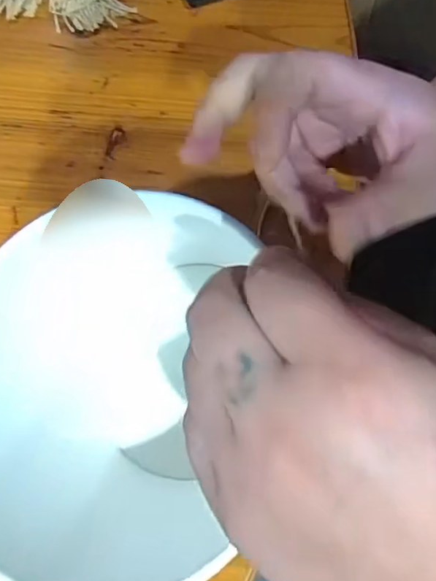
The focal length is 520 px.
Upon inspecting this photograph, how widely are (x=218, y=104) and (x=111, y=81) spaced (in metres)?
0.232

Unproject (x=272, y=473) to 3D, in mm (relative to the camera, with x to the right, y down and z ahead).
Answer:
(18, 50, 169)

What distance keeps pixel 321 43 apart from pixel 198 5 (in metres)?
0.111

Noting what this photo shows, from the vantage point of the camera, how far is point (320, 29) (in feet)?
1.275

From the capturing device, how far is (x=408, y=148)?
0.719 feet

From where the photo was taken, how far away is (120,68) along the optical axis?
41.2cm

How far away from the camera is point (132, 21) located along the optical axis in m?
0.412

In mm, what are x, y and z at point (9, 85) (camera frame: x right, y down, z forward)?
(-167, -168, 421)

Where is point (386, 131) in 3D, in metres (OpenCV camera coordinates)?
(0.077, -0.072, 0.219)

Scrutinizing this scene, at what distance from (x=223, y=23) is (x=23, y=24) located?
16.8 centimetres

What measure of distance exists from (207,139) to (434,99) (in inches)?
4.38

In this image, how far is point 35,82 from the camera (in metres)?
0.417

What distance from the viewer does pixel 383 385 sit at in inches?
6.26

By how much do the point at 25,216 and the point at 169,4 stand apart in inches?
8.21

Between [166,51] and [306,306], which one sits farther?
[166,51]

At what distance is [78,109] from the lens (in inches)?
16.16

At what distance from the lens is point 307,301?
6.76 inches

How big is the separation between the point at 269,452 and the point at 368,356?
4.0cm

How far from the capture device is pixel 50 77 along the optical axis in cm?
41.6
